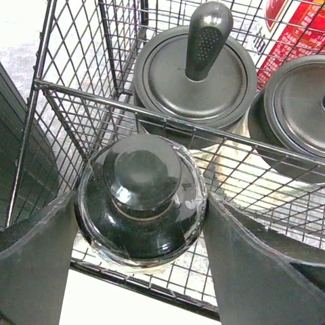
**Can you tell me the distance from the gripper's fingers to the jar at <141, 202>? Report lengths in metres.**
approximately 0.056 metres

